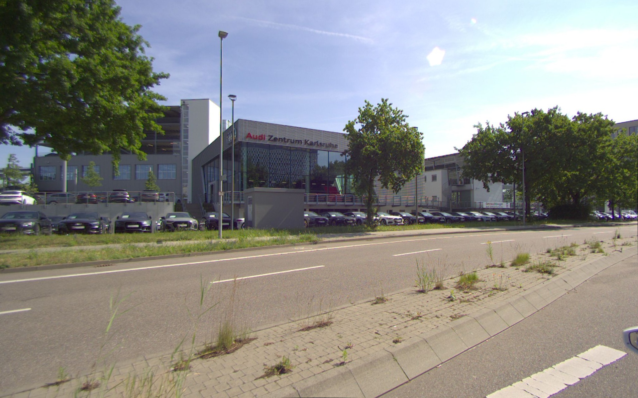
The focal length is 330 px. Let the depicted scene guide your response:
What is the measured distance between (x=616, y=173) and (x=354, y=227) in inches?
1459

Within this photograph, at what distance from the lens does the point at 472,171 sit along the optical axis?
110 feet

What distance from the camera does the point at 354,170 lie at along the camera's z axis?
23514 millimetres

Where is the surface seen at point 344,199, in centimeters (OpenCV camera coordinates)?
(298, -22, 4253)

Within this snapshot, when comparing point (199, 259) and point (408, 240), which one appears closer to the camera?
point (199, 259)

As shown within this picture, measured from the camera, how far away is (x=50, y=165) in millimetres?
70610

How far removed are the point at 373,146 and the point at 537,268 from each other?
15337mm

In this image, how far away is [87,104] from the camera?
41.4 ft

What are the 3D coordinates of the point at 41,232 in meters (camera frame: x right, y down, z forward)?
(-12.90, 1.40, 15.10)

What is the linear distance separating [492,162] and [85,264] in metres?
33.9

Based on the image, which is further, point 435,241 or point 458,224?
point 458,224

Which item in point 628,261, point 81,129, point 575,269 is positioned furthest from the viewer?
point 81,129

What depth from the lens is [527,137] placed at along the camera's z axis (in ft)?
101

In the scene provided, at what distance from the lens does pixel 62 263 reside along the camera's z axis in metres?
9.57

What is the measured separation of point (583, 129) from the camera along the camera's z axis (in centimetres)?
2893

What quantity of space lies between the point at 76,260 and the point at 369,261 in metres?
8.64

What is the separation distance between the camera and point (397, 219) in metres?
28.2

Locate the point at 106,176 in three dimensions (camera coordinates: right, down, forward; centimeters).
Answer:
(-4541, -498, 6921)

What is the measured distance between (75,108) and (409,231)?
58.0 feet

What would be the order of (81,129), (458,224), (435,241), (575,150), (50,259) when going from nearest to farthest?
(50,259), (435,241), (81,129), (458,224), (575,150)

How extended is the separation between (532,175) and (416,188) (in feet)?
63.3

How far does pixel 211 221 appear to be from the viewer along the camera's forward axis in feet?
68.0

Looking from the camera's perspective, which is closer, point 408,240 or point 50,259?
point 50,259
